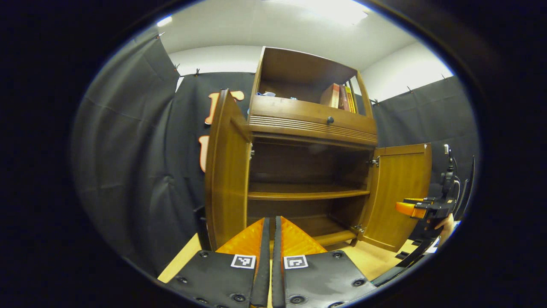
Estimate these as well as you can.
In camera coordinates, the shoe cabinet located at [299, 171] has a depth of 76 centimeters.
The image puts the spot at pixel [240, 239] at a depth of 9 centimeters.
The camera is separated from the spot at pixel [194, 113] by 85 centimeters.
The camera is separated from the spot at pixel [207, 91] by 88 centimeters.
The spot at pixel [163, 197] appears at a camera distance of 66 centimeters.
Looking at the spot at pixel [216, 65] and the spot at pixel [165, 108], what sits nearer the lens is the spot at pixel [165, 108].
